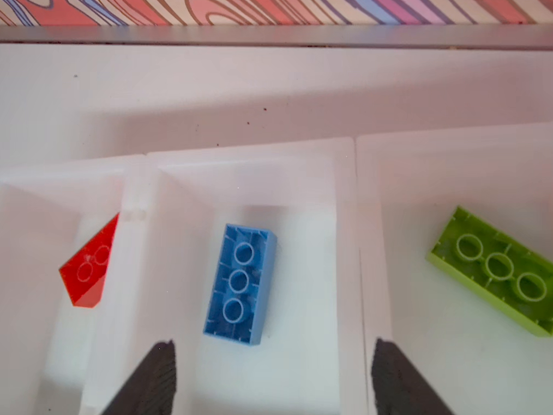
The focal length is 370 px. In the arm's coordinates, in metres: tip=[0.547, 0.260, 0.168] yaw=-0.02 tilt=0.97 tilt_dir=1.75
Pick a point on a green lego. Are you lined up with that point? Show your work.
Green lego: pixel (509, 274)
Where the gripper would land if it went straight down: (333, 358)
Gap right in the picture ≈ 0.096 m
Gap up in the picture ≈ 0.035 m
Picture right, in the arm's axes = (cos(yaw), sin(yaw)) = (cos(-0.02), sin(-0.02)) = (1.000, -0.020)
Picture up, in the arm's axes = (-sin(yaw), cos(yaw)) = (0.020, 1.000)
Move = gap right × picture right + gap up × picture up = 0.096 × (1.000, -0.020) + 0.035 × (0.020, 1.000) = (0.097, 0.033) m
New position = tip + move = (0.547, 0.260) + (0.097, 0.033) = (0.644, 0.293) m
Distance to move = √(0.097² + 0.033²) = 0.102 m
Lined up (within 0.02 m)? 0.102 ≥ 0.02, so no
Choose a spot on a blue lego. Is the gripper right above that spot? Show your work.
Blue lego: pixel (236, 303)
Where the gripper would land if it went straight down: (333, 358)
Gap right in the picture ≈ -0.056 m
Gap up in the picture ≈ 0.029 m
Picture right, in the arm's axes = (cos(yaw), sin(yaw)) = (cos(-0.02), sin(-0.02)) = (1.000, -0.020)
Picture up, in the arm's axes = (-sin(yaw), cos(yaw)) = (0.020, 1.000)
Move = gap right × picture right + gap up × picture up = -0.056 × (1.000, -0.020) + 0.029 × (0.020, 1.000) = (-0.055, 0.030) m
New position = tip + move = (0.547, 0.260) + (-0.055, 0.030) = (0.492, 0.290) m
Distance to move = √((-0.055)² + 0.030²) = 0.063 m
Lined up (within 0.02 m)? 0.063 ≥ 0.02, so no
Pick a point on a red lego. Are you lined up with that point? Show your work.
Red lego: pixel (83, 274)
Where the gripper would land if it went straight down: (333, 358)
Gap right in the picture ≈ -0.170 m
Gap up in the picture ≈ 0.053 m
Picture right, in the arm's axes = (cos(yaw), sin(yaw)) = (cos(-0.02), sin(-0.02)) = (1.000, -0.020)
Picture up, in the arm's axes = (-sin(yaw), cos(yaw)) = (0.020, 1.000)
Move = gap right × picture right + gap up × picture up = -0.170 × (1.000, -0.020) + 0.053 × (0.020, 1.000) = (-0.169, 0.056) m
New position = tip + move = (0.547, 0.260) + (-0.169, 0.056) = (0.378, 0.316) m
Distance to move = √((-0.169)² + 0.056²) = 0.178 m
Lined up (within 0.02 m)? 0.178 ≥ 0.02, so no
